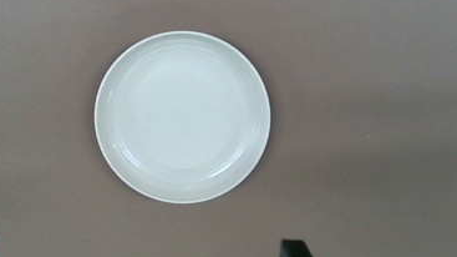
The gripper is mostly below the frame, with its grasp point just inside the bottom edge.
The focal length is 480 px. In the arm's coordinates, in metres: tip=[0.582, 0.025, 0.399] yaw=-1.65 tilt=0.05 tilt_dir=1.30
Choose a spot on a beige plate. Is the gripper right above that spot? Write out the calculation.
Beige plate: at (183, 117)
Going straight down, the gripper lands at: (179, 89)
Offset right in the picture ≈ 0.005 m
Offset up in the picture ≈ -0.033 m
Picture right, in the arm's axes = (cos(yaw), sin(yaw)) = (cos(-1.65), sin(-1.65)) = (-0.079, -0.997)
Picture up, in the arm's axes = (-sin(yaw), cos(yaw)) = (0.997, -0.079)
Move = offset right * picture right + offset up * picture up = 0.005 * (-0.079, -0.997) + (-0.033) * (0.997, -0.079) = (-0.033, -0.002) m
New position = tip + move = (0.582, 0.025) + (-0.033, -0.002) = (0.549, 0.023) m
Length of the move = sqrt((-0.033)^2 + (-0.002)^2) = 0.033 m
Lined up (within 0.02 m)? 0.033 >= 0.02, so no
